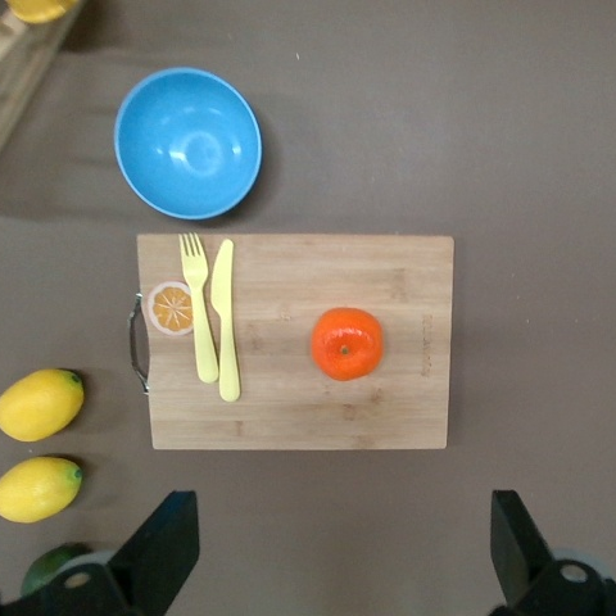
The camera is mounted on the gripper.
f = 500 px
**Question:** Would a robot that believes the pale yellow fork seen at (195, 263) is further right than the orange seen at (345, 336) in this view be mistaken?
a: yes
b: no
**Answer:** a

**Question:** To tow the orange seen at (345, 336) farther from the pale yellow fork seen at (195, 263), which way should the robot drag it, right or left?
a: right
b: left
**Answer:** a

